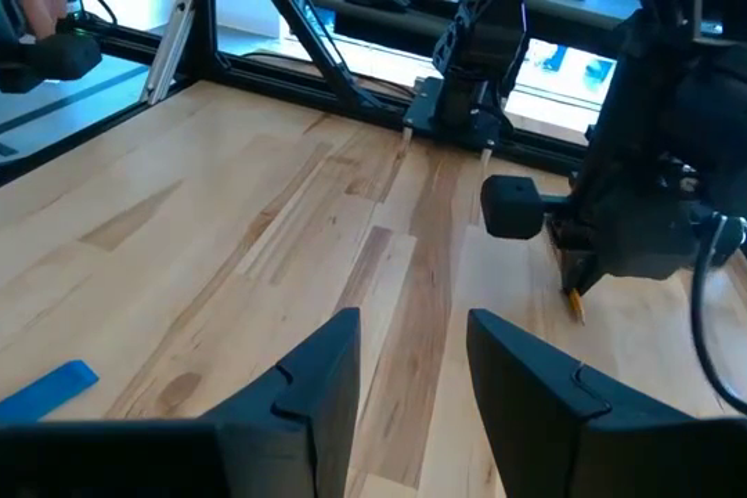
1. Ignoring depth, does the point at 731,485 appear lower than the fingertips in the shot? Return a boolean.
True
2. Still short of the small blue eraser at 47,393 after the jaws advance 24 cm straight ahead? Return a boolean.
False
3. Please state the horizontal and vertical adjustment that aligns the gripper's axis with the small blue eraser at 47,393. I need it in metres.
left 0.196, then down 0.107
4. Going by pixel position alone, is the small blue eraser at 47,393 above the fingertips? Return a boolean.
False
